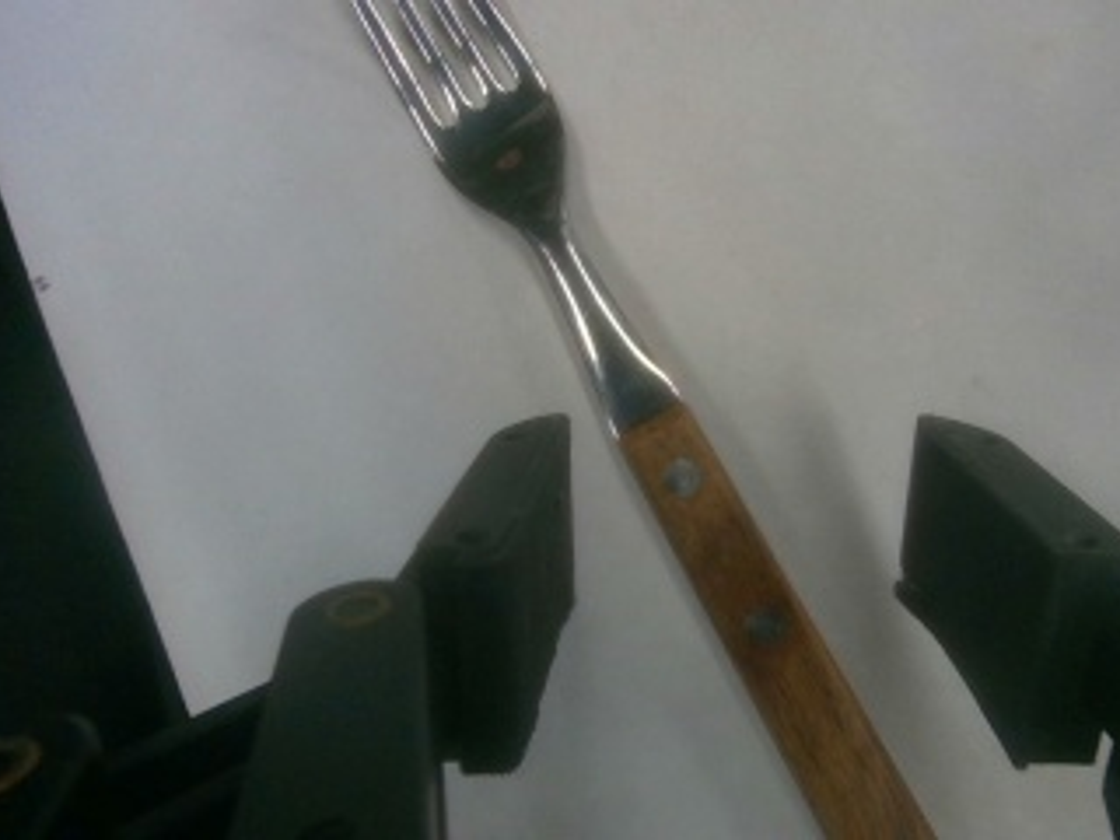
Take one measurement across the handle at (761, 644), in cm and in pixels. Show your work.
Physical span ≈ 1.3 cm
Opposite edges: (734, 660), (807, 618)
Span in pixels = sqrt((807 - 734)^2 + (660 - 618)^2) = 84 px
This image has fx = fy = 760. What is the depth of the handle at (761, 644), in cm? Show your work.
Depth = focal length * physical span / span in pixels = 760 * 1.3 / 84 = 11.8 cm
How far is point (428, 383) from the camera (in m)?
0.137
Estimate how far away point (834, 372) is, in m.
0.133
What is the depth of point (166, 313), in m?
0.141
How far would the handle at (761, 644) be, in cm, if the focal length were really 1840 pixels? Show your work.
Depth = focal length * physical span / span in pixels = 1840 * 1.3 / 84 = 28.5 cm
